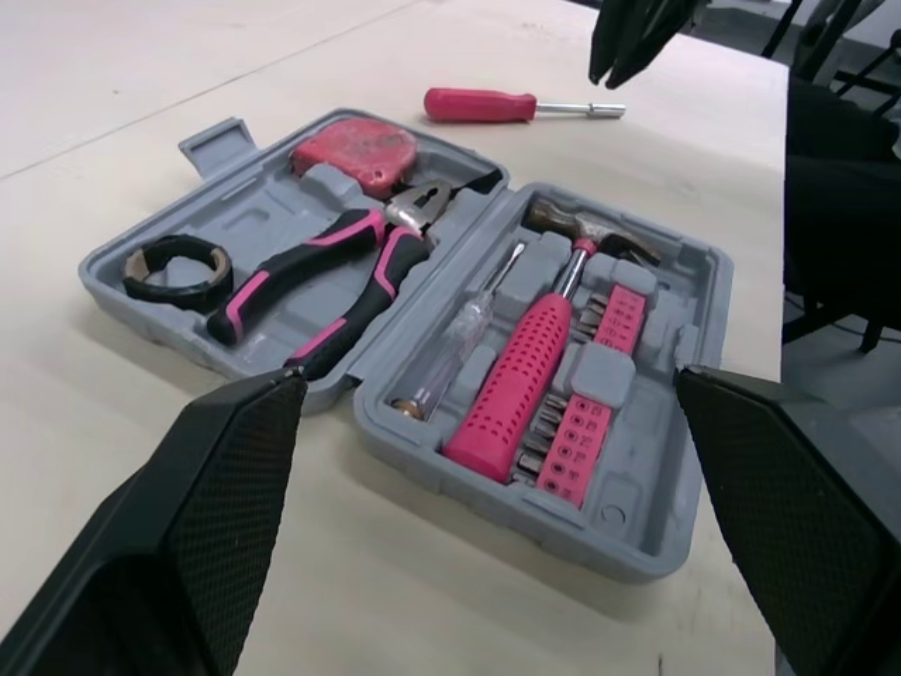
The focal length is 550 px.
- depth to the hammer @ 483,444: 19.0 cm
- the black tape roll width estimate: 4.5 cm
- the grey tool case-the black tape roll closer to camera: the black tape roll
